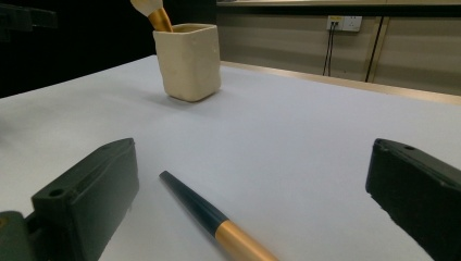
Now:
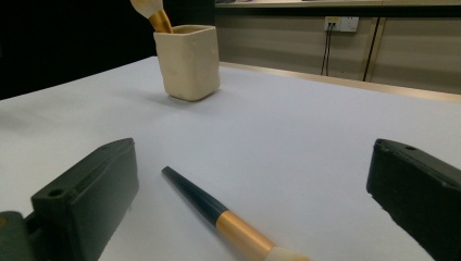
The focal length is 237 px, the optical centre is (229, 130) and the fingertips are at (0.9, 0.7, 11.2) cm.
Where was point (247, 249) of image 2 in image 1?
out of view
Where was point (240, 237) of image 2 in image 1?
[240, 249]
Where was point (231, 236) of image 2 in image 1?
[230, 248]
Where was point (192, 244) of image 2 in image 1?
[190, 254]
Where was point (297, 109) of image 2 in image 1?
[299, 111]
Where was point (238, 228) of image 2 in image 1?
[238, 240]
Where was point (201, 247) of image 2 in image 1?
[199, 258]
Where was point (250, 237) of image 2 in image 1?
[251, 250]
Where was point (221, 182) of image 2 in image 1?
[220, 187]
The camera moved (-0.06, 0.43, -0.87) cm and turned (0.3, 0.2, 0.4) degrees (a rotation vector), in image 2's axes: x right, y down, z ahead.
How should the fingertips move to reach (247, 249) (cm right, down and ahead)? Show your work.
Match in image 1: out of view, so can't triangulate
Depth by eye: about 15.3 cm
Right of the camera = (x - centre x) * depth / focal length = (247 - 229) * 15.3 / 237 = 1.2 cm
Down from the camera = (y - centre y) * depth / focal length = (249 - 130) * 15.3 / 237 = 7.7 cm
From the fingertips = (right, down, depth) - fingertips = (1.2, 7.7, 15.3) - (0.9, 0.7, 11.2) = (0.3, 7.0, 4.1) cm
Would the fingertips close on that exact spot? no
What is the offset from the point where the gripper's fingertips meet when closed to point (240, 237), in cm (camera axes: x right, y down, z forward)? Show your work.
Match in image 1: (240, 249)
Lens distortion: small
With the camera's turn undone = (240, 249) rotated by (-0.3, -0.2, -0.4) degrees = (240, 250)
Parallax in y = 250 - 237 = 13 px
Pixels from centre = 250 - 130 = 120 px
Depth = (focal length * move down - pixels from centre * move ahead) / parallax = (237 * 0.43 - 120 * (-0.87)) / 13 = (101.91 - (-104.4)) / 13 = 206.31 / 13 = 15.9 cm
Right of the camera = (x - centre x) * depth / focal length = (240 - 229) * 15.9 / 237 = 0.7 cm
Down from the camera = (y - centre y) * depth / focal length = (237 - 130) * 15.9 / 237 = 7.2 cm
From the fingertips = (right, down, depth) - fingertips = (0.7, 7.2, 15.9) - (0.9, 0.7, 11.2) = (-0.2, 6.5, 4.7) cm
Would the fingertips close on that exact spot? no
